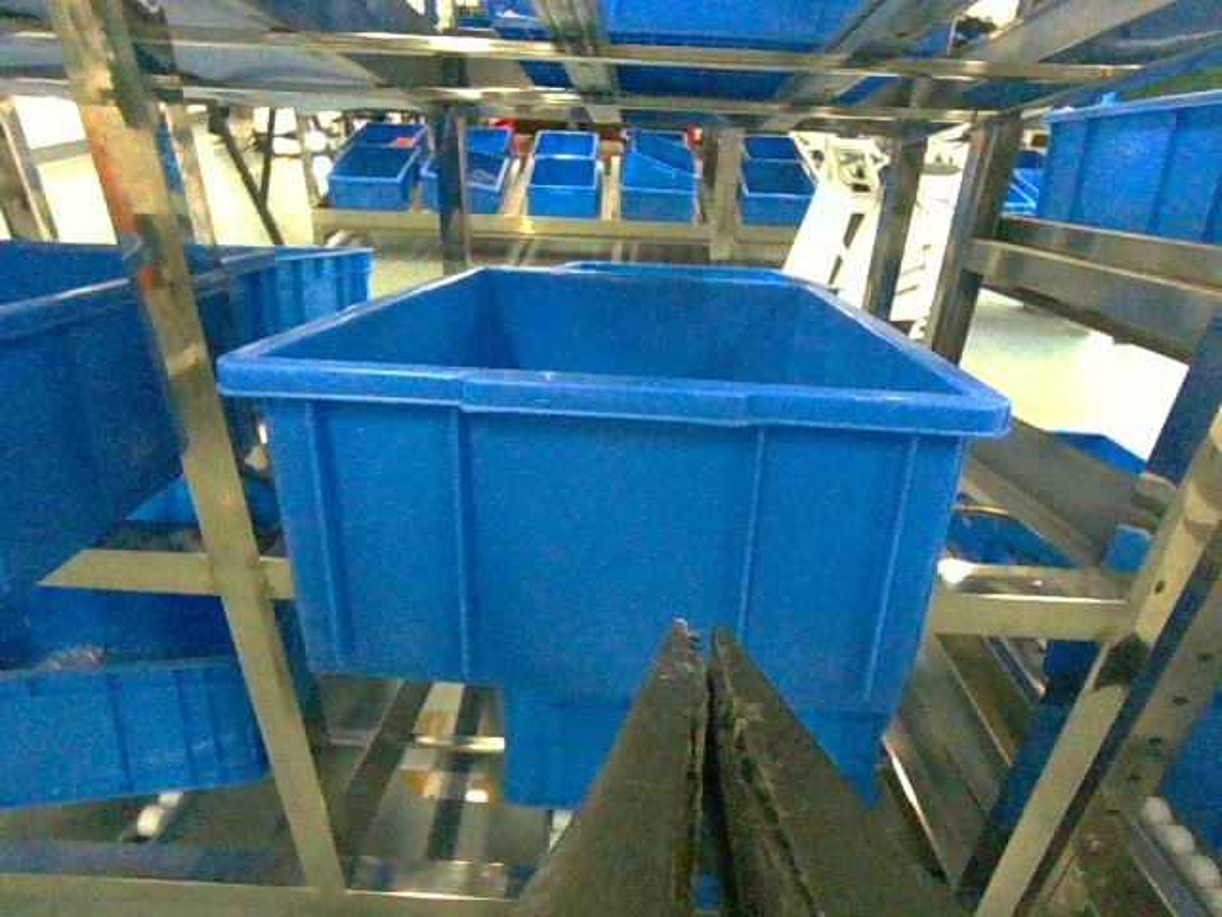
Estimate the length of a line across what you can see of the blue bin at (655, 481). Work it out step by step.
True span ≈ 31.0 cm
Edges: (273, 453), (949, 503)
Span in pixels = √((949 − 273)² + (503 − 453)²) = 678 px
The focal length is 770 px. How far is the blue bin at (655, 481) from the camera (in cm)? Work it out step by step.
Depth = focal length × true span ÷ span in pixels = 770 × 31.0 ÷ 678 = 35.2 cm
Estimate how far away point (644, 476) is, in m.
0.345
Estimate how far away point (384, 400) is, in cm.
33.0
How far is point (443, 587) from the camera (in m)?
0.374
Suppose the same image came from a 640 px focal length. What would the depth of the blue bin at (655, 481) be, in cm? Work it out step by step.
Depth = focal length × true span ÷ span in pixels = 640 × 31.0 ÷ 678 = 29.3 cm
